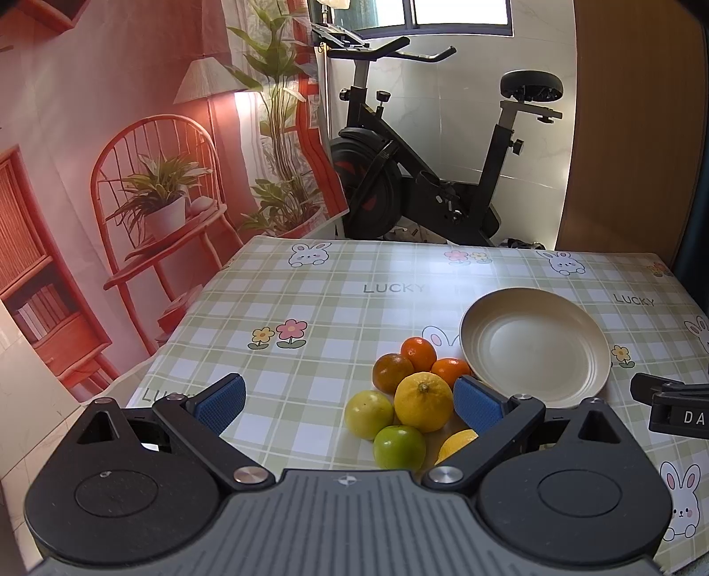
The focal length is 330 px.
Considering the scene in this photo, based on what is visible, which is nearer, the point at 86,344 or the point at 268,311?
the point at 268,311

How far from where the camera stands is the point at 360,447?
0.946 ft

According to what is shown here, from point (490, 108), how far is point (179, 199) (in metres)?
1.151

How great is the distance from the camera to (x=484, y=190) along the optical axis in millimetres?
1008

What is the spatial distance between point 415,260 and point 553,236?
0.994m

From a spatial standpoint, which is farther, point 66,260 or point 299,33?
point 299,33

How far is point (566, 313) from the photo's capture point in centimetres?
36.5

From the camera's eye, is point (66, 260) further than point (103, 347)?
No

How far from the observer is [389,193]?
4.087ft

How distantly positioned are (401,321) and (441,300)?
70 millimetres

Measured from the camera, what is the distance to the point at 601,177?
0.509 metres

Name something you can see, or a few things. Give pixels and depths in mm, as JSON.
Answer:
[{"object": "empty cream plate", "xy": [531, 346], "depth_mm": 350}, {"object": "red printed backdrop", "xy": [111, 155], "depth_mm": 575}, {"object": "big yellow lemon", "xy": [422, 401], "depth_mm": 258}, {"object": "exercise bike", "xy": [421, 177], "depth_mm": 931}, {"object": "yellow-green fruit", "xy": [368, 414], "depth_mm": 275}, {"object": "green fruit", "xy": [399, 448], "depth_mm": 245}]

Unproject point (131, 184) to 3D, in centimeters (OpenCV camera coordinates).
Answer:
(-53.5, -28.5, 65.0)

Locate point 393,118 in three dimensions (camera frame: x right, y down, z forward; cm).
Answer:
(20.1, -81.9, 132.4)

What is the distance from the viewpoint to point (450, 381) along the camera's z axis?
0.310 m

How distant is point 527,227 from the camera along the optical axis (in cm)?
122.2

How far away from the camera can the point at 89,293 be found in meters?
0.633

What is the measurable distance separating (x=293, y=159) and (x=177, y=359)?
0.943 metres
